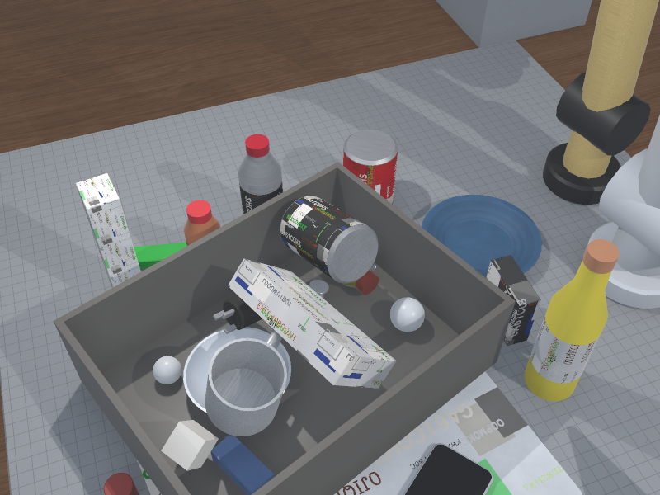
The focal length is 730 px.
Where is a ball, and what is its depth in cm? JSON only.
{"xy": [407, 314], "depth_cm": 88.8}
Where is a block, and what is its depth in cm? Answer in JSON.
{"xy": [190, 445], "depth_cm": 75.5}
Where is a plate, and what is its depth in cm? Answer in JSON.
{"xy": [484, 231], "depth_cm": 103.5}
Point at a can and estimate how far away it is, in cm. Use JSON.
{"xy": [329, 238], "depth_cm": 83.4}
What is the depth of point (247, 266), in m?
0.827
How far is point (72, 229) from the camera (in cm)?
104.1
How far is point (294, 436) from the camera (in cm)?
82.1
